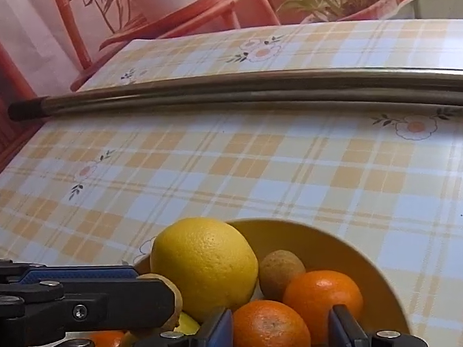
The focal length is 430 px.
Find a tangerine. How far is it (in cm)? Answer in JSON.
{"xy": [271, 346], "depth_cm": 13.5}
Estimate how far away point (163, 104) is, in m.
0.430
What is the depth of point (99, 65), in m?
0.740
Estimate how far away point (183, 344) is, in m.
0.100
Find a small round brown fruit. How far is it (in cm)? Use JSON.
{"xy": [281, 268], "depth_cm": 22.1}
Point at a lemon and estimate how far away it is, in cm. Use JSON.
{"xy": [201, 254], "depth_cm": 21.0}
